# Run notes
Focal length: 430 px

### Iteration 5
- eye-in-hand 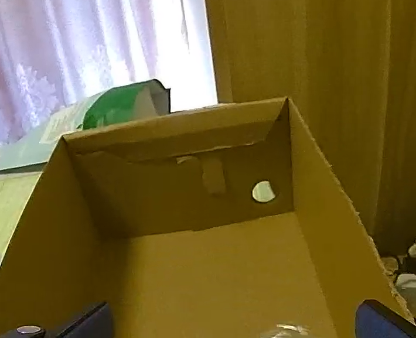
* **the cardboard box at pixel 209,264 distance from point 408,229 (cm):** 67
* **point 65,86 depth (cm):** 149
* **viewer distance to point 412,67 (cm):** 70
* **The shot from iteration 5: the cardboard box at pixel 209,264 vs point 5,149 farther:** point 5,149

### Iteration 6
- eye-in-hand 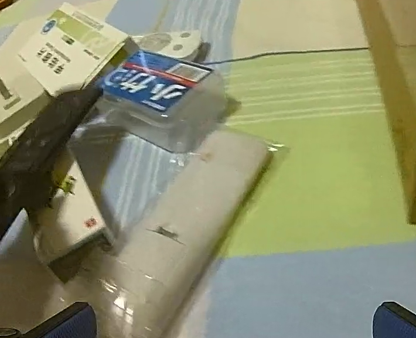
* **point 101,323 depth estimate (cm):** 18
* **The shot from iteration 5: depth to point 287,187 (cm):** 42
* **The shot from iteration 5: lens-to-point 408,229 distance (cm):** 90
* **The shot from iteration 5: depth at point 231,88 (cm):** 69
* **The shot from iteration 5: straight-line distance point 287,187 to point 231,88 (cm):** 30
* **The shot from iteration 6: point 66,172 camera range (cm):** 24
